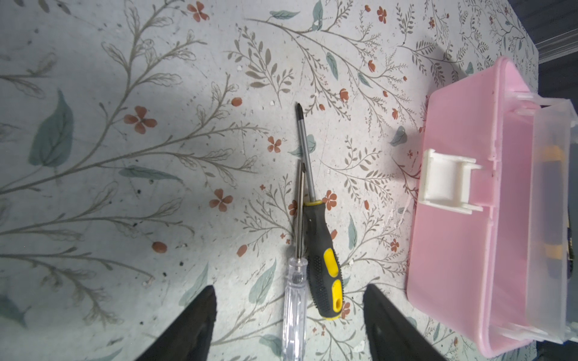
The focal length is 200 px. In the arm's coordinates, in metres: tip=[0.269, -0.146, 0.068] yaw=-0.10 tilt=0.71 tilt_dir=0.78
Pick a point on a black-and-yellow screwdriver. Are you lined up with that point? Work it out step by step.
Black-and-yellow screwdriver: at (324, 269)
Going straight down, the gripper lands at: (248, 262)
Gap right in the image ≈ 0.050 m
Gap up in the image ≈ -0.007 m
Image right, in the arm's axes = (cos(yaw), sin(yaw)) = (cos(-0.10), sin(-0.10)) = (0.995, -0.100)
Image up, in the arm's axes = (-sin(yaw), cos(yaw)) = (0.100, 0.995)
Move = gap right × image right + gap up × image up = 0.050 × (0.995, -0.100) + (-0.007) × (0.100, 0.995) = (0.049, -0.012) m
New position = tip + move = (0.269, -0.146) + (0.049, -0.012) = (0.318, -0.158) m
Length of the move = √(0.049² + (-0.012)²) = 0.050 m
Lined up (within 0.02 m)? 0.050 ≥ 0.02, so no
